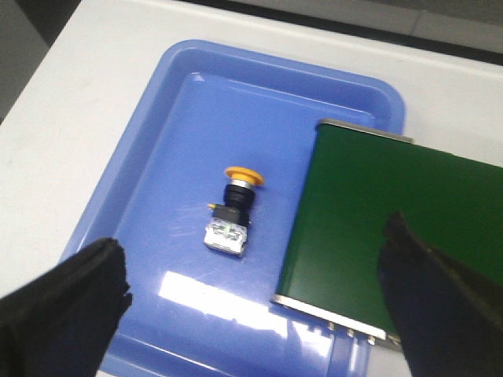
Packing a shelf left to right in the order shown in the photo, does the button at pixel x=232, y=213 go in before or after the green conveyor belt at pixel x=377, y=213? before
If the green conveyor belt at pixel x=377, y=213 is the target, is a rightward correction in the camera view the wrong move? no
